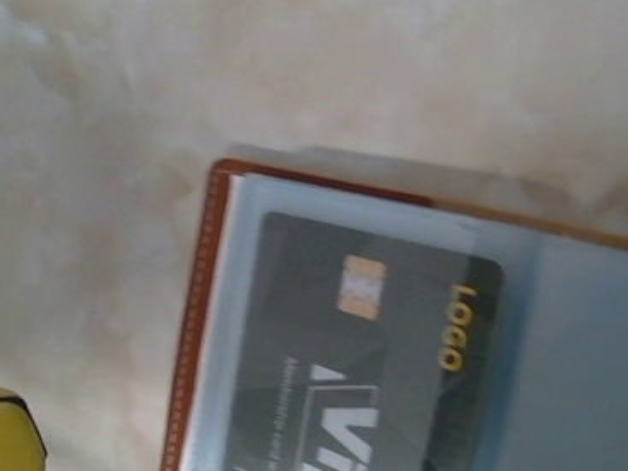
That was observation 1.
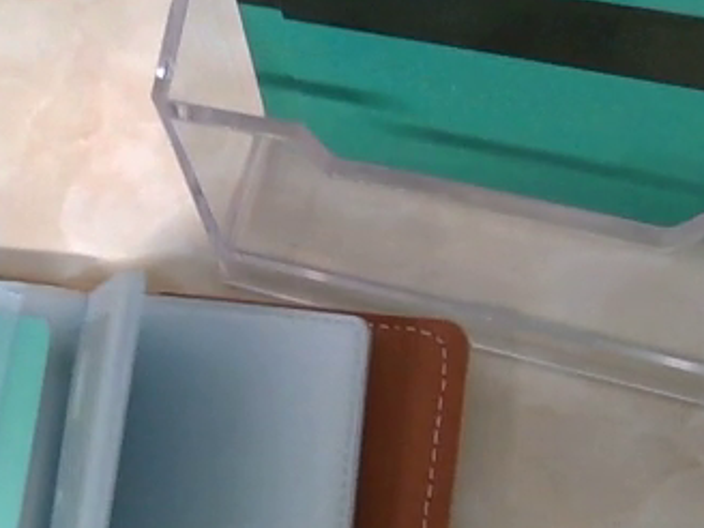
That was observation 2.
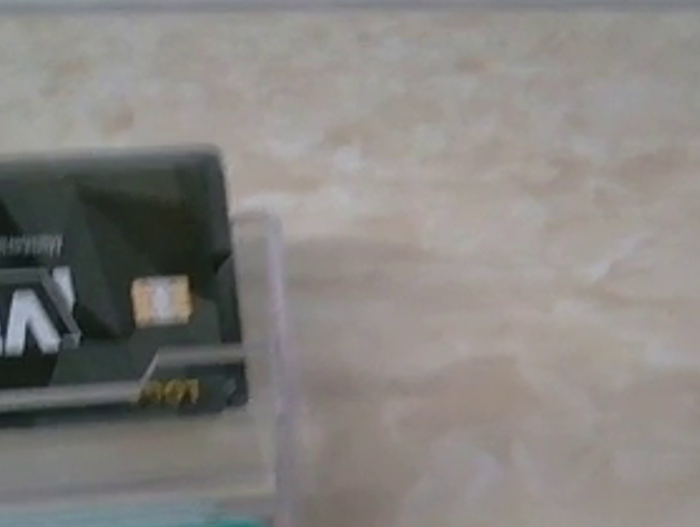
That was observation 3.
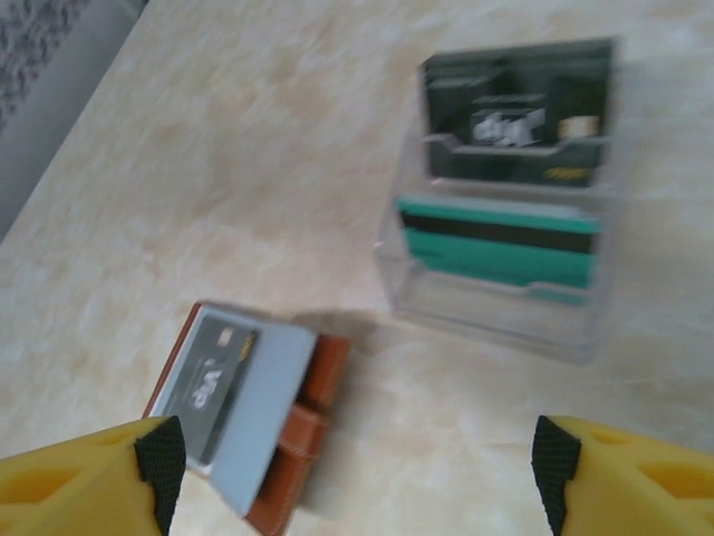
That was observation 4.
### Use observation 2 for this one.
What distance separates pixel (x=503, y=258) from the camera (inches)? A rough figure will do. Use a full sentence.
The depth of pixel (x=503, y=258) is 6 inches.

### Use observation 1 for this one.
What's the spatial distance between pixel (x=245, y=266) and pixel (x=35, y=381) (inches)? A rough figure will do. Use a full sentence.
The estimated distance from pixel (x=35, y=381) to pixel (x=245, y=266) is 4 inches.

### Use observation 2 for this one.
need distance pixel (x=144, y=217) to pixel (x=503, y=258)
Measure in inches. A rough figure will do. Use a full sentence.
The segment joining pixel (x=144, y=217) and pixel (x=503, y=258) has a length of 3 inches.

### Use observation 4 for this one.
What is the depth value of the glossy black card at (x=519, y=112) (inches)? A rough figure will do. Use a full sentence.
Looking through the camera, the glossy black card at (x=519, y=112) is about 8 inches away.

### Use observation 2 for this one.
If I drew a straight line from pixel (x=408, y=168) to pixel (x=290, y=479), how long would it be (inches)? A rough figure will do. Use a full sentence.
In the real scene, pixel (x=408, y=168) and pixel (x=290, y=479) are separated by 2 inches, point to point.

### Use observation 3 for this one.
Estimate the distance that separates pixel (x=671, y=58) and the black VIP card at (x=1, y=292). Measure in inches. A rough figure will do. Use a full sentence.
The vector from pixel (x=671, y=58) to the black VIP card at (x=1, y=292) has a length of 11 inches.

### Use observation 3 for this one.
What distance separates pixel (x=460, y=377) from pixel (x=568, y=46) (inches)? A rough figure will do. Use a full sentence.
The actual distance between pixel (x=460, y=377) and pixel (x=568, y=46) is close to 7 inches.

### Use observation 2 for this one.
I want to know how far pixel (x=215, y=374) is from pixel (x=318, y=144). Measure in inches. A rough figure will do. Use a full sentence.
Measured point to point, pixel (x=215, y=374) and pixel (x=318, y=144) are 2 inches apart.

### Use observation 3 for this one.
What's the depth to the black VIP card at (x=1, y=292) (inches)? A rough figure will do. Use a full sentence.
The black VIP card at (x=1, y=292) lies at roughly 8 inches from the camera.

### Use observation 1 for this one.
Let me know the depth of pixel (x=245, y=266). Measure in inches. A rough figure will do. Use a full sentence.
The picture puts pixel (x=245, y=266) at a depth of 6 inches.

